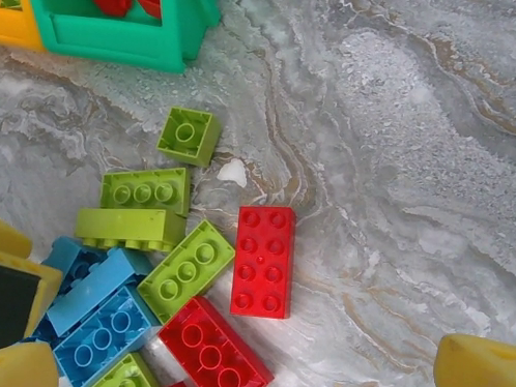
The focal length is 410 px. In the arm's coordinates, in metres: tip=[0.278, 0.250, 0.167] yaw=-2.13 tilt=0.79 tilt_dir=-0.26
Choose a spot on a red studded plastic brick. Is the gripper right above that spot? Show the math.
Red studded plastic brick: at (229, 373)
Where the gripper would land: (321, 342)
Error right in the image ≈ -0.050 m
Error up in the image ≈ -0.015 m
Image right, in the arm's axes = (cos(yaw), sin(yaw)) = (cos(-2.13), sin(-2.13)) = (-0.531, -0.848)
Image up, in the arm's axes = (-sin(yaw), cos(yaw)) = (0.848, -0.531)
Move = error right × image right + error up × image up = -0.050 × (-0.531, -0.848) + (-0.015) × (0.848, -0.531) = (0.014, 0.050) m
New position = tip + move = (0.278, 0.250) + (0.014, 0.050) = (0.292, 0.300) m
Length of the move = √(0.014² + 0.050²) = 0.052 m
Lined up (within 0.02 m)? 0.052 ≥ 0.02, so no
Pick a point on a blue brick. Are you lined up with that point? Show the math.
Blue brick: at (122, 324)
Where the gripper would land: (321, 342)
Error right in the image ≈ -0.119 m
Error up in the image ≈ 0.013 m
Image right, in the arm's axes = (cos(yaw), sin(yaw)) = (cos(-2.13), sin(-2.13)) = (-0.531, -0.848)
Image up, in the arm's axes = (-sin(yaw), cos(yaw)) = (0.848, -0.531)
Move = error right × image right + error up × image up = -0.119 × (-0.531, -0.848) + 0.013 × (0.848, -0.531) = (0.074, 0.094) m
New position = tip + move = (0.278, 0.250) + (0.074, 0.094) = (0.352, 0.344) m
Length of the move = √(0.074² + 0.094²) = 0.120 m
Lined up (within 0.02 m)? 0.120 ≥ 0.02, so no
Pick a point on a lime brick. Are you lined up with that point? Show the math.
Lime brick: at (188, 272)
Where the gripper would land: (321, 342)
Error right in the image ≈ -0.079 m
Error up in the image ≈ 0.044 m
Image right, in the arm's axes = (cos(yaw), sin(yaw)) = (cos(-2.13), sin(-2.13)) = (-0.531, -0.848)
Image up, in the arm's axes = (-sin(yaw), cos(yaw)) = (0.848, -0.531)
Move = error right × image right + error up × image up = -0.079 × (-0.531, -0.848) + 0.044 × (0.848, -0.531) = (0.079, 0.044) m
New position = tip + move = (0.278, 0.250) + (0.079, 0.044) = (0.357, 0.294) m
Length of the move = √(0.079² + 0.044²) = 0.090 m
Lined up (within 0.02 m)? 0.090 ≥ 0.02, so no
